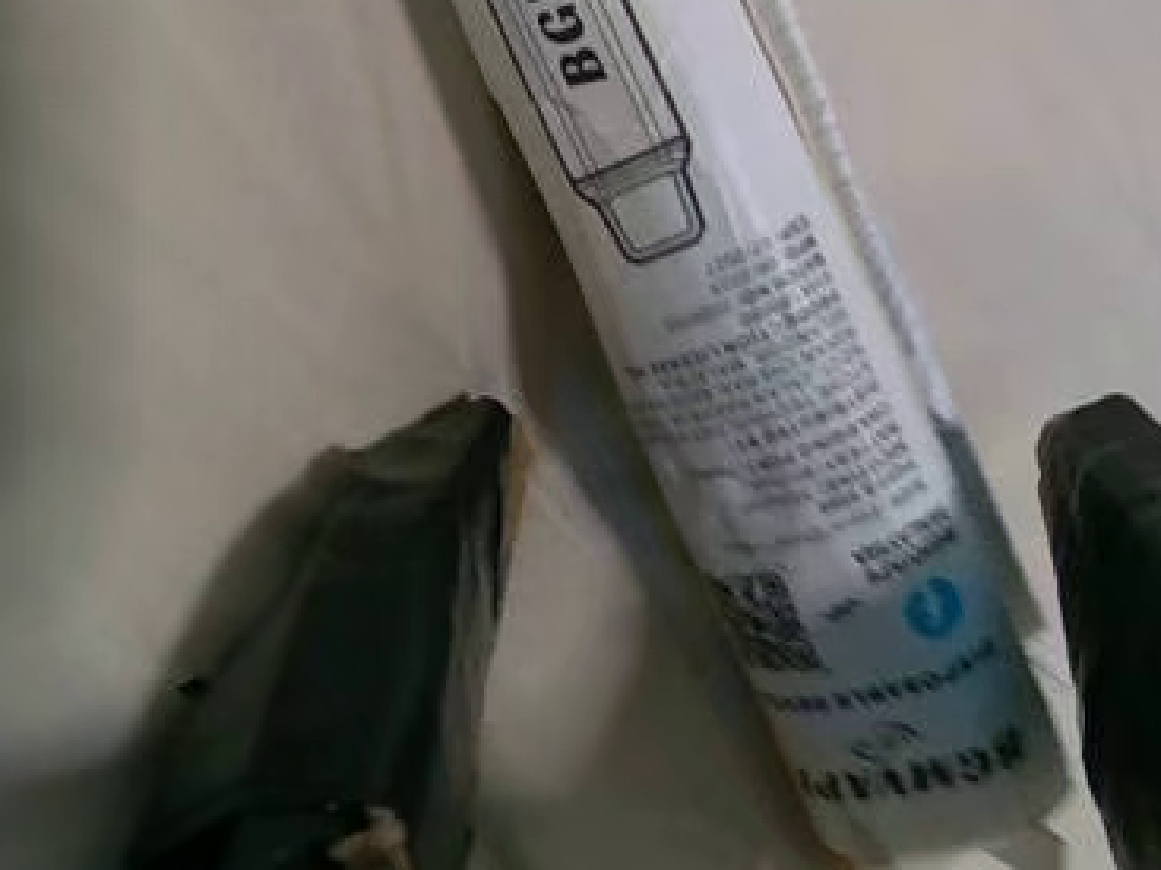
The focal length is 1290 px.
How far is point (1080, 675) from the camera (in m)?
0.094
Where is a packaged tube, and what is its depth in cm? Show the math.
Position in the image: (650, 191)
Edges: (565, 244), (834, 126)
Apparent span = sqrt((834 - 565)^2 + (244 - 126)^2) = 294 px
True span: about 2.3 cm
Distance from the camera = focal length * true span / apparent span = 1290 * 2.3 / 294 = 10.1 cm
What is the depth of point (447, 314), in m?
0.105
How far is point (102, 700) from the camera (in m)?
0.080
